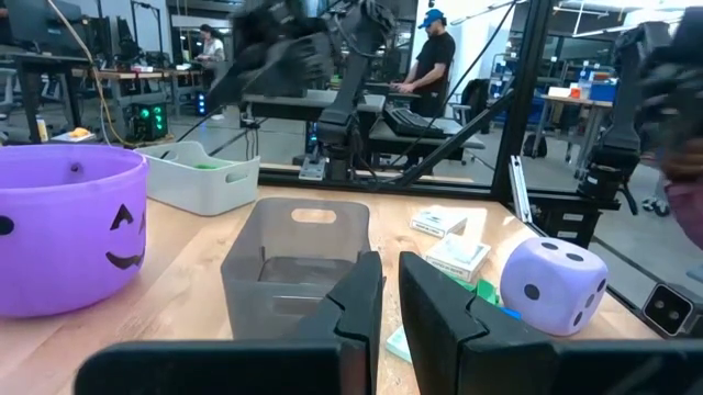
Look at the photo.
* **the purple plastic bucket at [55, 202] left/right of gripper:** Left
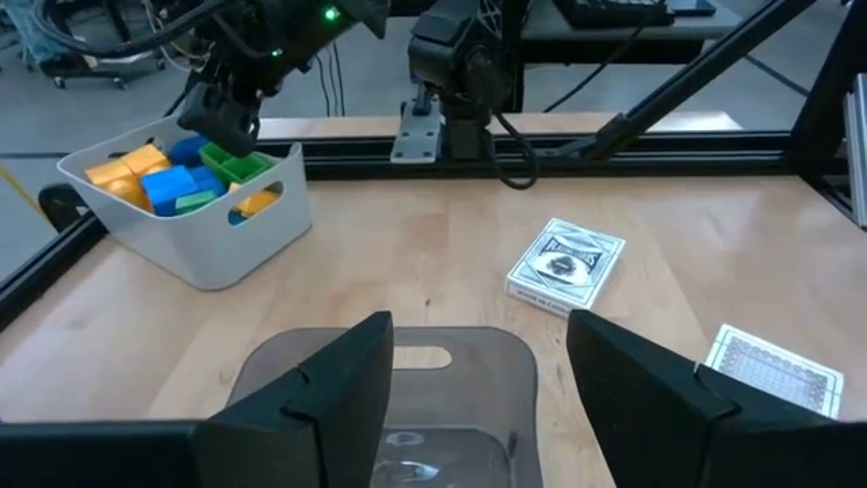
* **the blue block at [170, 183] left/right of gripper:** Left
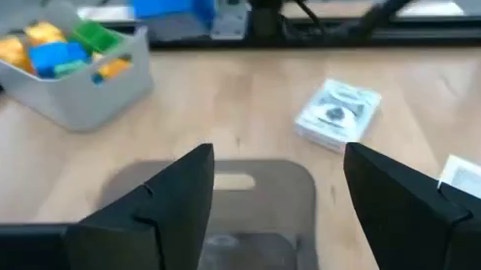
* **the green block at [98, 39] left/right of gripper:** Left
